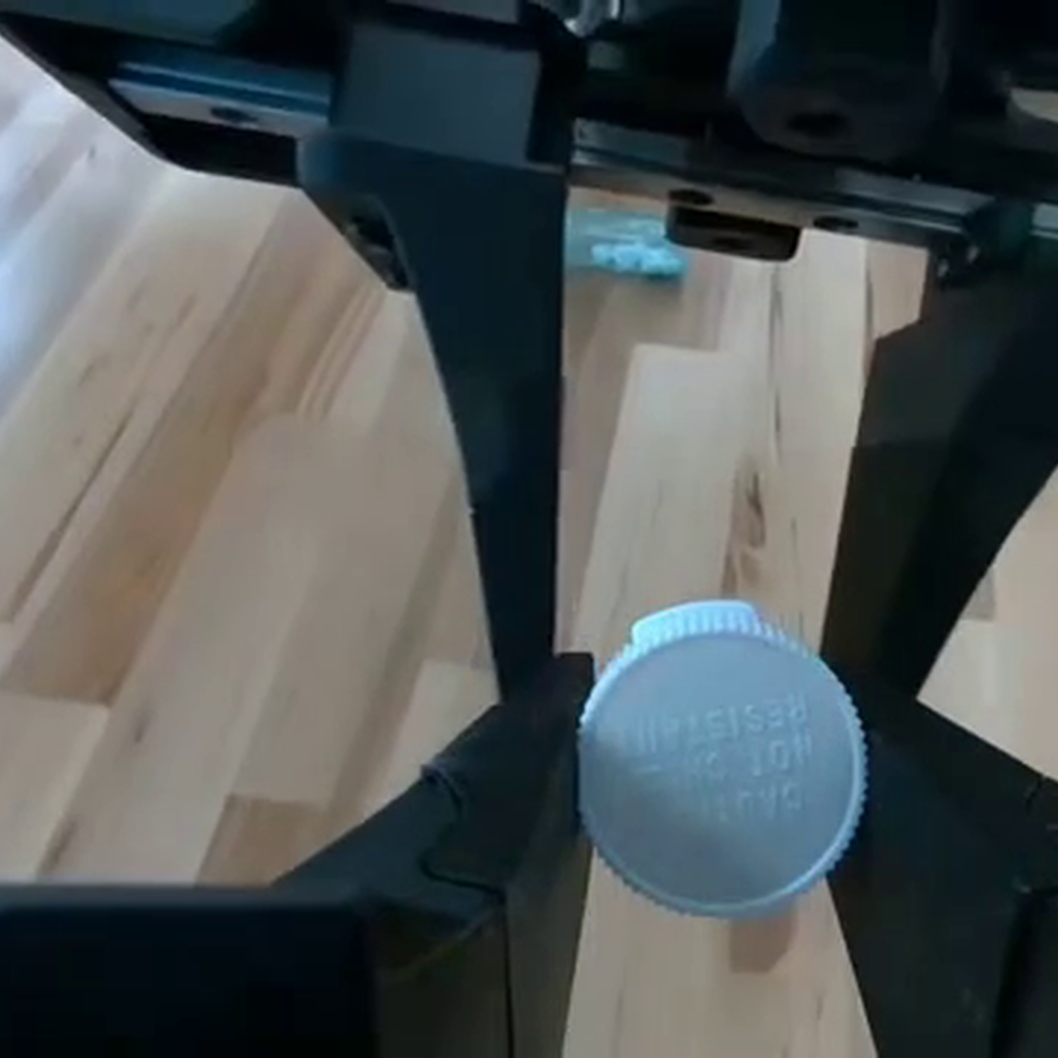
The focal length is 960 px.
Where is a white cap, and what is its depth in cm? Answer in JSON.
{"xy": [718, 736], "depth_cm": 8.3}
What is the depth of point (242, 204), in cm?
42.5
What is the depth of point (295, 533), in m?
0.329
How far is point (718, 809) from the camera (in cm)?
8.2
